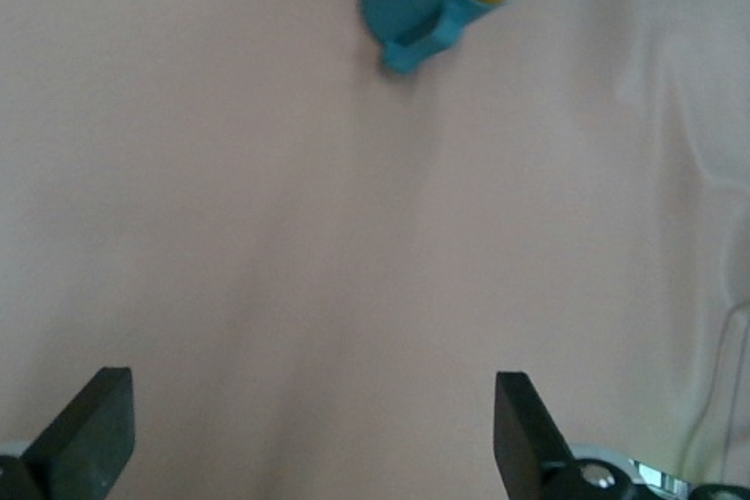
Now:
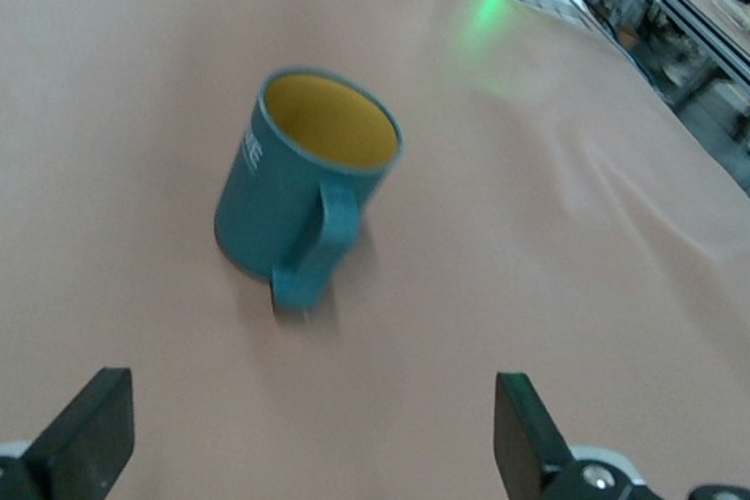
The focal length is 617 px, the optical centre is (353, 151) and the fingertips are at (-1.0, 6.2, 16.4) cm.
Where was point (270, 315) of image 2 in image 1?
[374, 65]
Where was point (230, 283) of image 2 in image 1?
[356, 34]
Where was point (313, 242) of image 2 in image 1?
[423, 35]
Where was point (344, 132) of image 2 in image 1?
out of view
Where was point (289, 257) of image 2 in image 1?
[402, 37]
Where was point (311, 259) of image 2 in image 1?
[417, 45]
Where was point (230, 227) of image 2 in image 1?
out of view
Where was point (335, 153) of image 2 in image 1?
out of view
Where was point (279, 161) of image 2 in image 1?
out of view
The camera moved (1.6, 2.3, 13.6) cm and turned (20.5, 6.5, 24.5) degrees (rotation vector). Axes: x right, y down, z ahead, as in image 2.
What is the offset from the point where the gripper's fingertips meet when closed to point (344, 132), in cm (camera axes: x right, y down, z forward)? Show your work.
In image 1: out of view, so can't triangulate
Depth by eye ~ 34.9 cm
Right of the camera = (x - centre x) * depth / focal length = (344 - 353) * 34.9 / 617 = -0.5 cm
Down from the camera = (y - centre y) * depth / focal length = (132 - 151) * 34.9 / 617 = -1.1 cm
Offset = (right, down, depth) - fingertips = (-0.5, -1.1, 34.9) - (-1.0, 6.2, 16.4) = (0.5, -7.3, 18.5) cm
Between the fingers? no
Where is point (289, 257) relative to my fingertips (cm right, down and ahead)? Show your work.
In image 1: (402, 37)
Lens distortion: small
Without the rotation = (402, 37) rotated by (-20.5, -6.5, -24.5) degrees = (329, 259)
Disparity in x = 329 - 289 = 40 px
Pixels from centre = 329 - 353 = -24 px
Depth = (focal length * move right - pixels from centre * move ahead) / disparity = (617 * 1.6 - (-24) * 13.6) / 40 = (987.2 - (-326.4)) / 40 = 1313.6 / 40 = 32.8 cm
Right of the camera = (x - centre x) * depth / focal length = (289 - 353) * 32.8 / 617 = -3.4 cm
Down from the camera = (y - centre y) * depth / focal length = (257 - 151) * 32.8 / 617 = 5.6 cm
Offset = (right, down, depth) - fingertips = (-3.4, 5.6, 32.8) - (-1.0, 6.2, 16.4) = (-2.4, -0.6, 16.4) cm
Between the fingers? no
